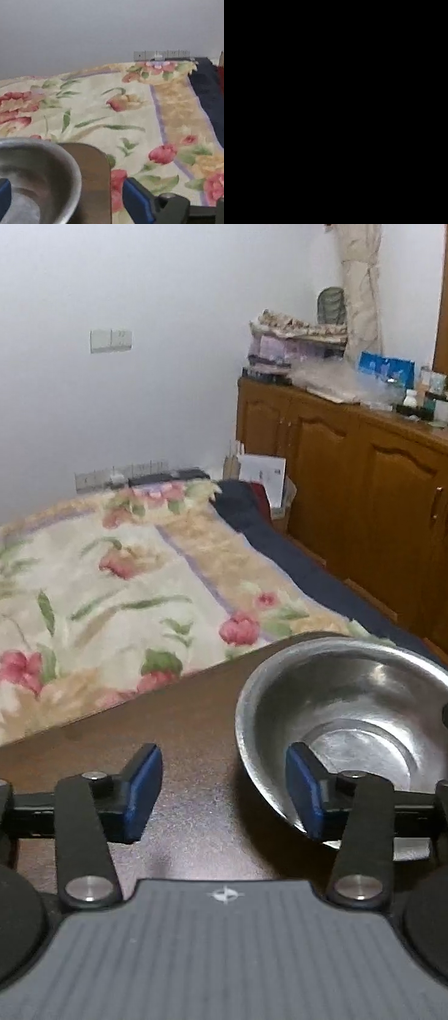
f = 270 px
Seen from the camera, point x=96, y=84 lies at a depth of 43.1 inches.
A straight line from the dark wooden table at pixel x=95, y=168 to point x=178, y=15 would be 70.9 inches long.
The steel bowl at pixel x=37, y=168 appears at a camera distance of 8.7 inches.
The estimated depth of the dark wooden table at pixel x=95, y=168 from the camera is 9.9 inches.
The depth gap between point x=223, y=128 and the farther point x=51, y=12 is 39.6 inches.
The picture puts point x=155, y=70 at a depth of 44.8 inches.
